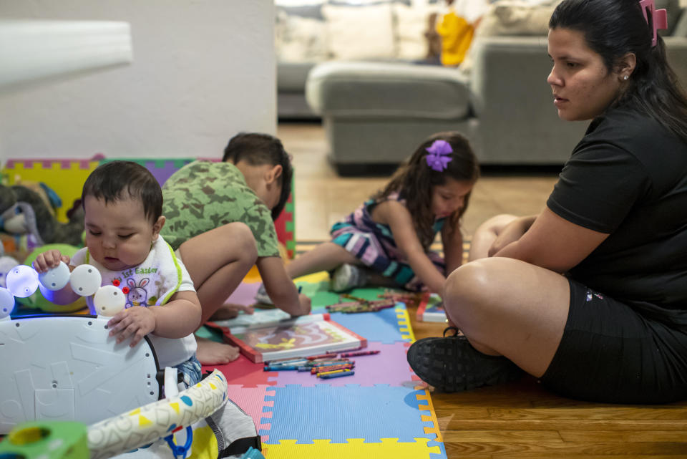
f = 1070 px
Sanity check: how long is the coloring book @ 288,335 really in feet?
1.2 ft

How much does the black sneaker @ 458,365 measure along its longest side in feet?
0.8 ft

